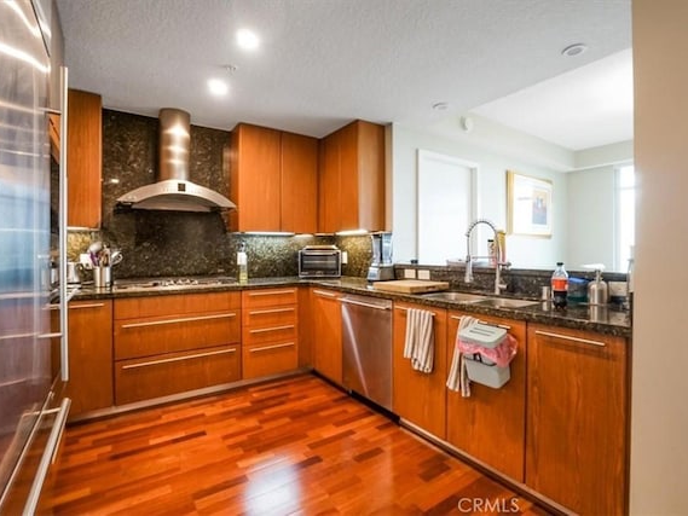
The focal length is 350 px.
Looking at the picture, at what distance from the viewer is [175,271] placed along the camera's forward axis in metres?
3.32

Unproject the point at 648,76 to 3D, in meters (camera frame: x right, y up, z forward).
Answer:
(1.06, 0.63, 1.19)

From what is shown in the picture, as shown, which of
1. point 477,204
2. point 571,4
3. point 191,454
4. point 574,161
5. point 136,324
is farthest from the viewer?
point 574,161

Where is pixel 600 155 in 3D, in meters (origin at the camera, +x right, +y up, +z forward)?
(3.86, 1.55, 5.18)

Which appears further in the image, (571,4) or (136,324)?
(136,324)

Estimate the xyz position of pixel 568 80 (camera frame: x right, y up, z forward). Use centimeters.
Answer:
(201, 158, 307)

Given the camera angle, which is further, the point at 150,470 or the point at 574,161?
the point at 574,161

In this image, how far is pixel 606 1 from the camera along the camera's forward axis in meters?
1.63

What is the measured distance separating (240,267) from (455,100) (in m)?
2.38

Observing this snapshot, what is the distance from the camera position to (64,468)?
1.93 metres

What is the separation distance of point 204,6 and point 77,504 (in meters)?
2.45

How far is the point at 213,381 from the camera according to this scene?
2859mm

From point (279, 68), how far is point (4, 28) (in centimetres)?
182

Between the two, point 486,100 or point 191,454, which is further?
point 486,100

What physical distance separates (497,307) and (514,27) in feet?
4.89

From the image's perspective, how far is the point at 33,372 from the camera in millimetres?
950

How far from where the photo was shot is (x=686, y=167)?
112cm

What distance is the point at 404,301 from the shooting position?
2.28 metres

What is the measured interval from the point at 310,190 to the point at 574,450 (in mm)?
3111

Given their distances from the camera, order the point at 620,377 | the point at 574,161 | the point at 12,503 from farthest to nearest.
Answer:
the point at 574,161 → the point at 620,377 → the point at 12,503

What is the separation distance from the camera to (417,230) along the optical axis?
358cm

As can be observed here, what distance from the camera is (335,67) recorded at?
2310 mm

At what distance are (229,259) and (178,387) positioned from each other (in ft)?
4.33
